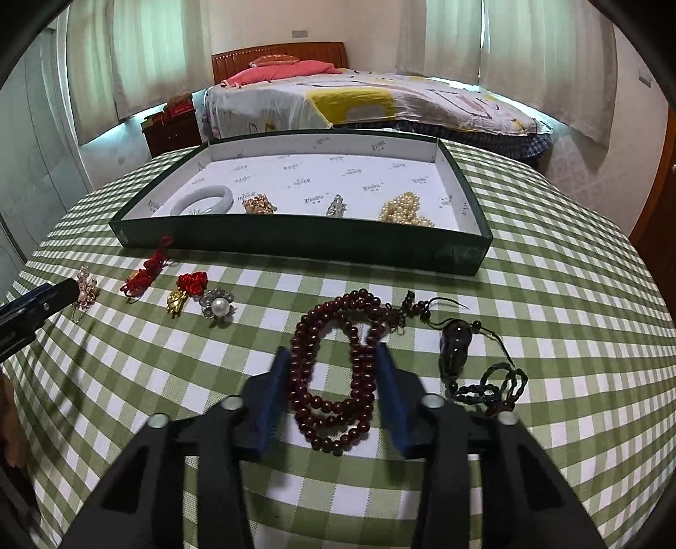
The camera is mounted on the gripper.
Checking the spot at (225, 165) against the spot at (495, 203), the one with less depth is the spot at (495, 203).
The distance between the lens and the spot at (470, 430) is 61 millimeters.
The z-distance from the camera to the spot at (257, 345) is 137 millimeters.
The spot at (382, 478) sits 90 millimeters from the camera.
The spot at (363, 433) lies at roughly 104 millimeters from the camera.
